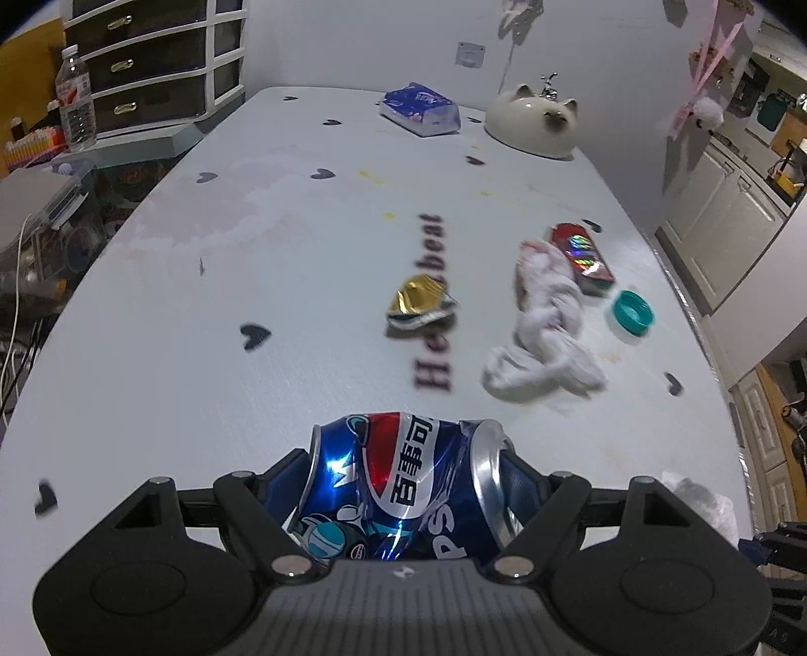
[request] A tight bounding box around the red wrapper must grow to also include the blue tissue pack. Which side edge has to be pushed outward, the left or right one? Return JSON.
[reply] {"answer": "left"}
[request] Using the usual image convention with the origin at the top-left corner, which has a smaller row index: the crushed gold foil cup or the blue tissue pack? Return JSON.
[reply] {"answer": "the blue tissue pack"}
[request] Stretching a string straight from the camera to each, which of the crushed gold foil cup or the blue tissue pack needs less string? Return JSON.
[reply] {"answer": "the crushed gold foil cup"}
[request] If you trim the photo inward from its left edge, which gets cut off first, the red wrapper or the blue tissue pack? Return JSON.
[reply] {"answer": "the blue tissue pack"}
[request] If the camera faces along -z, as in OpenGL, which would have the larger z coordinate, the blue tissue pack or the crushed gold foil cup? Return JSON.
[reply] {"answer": "the crushed gold foil cup"}
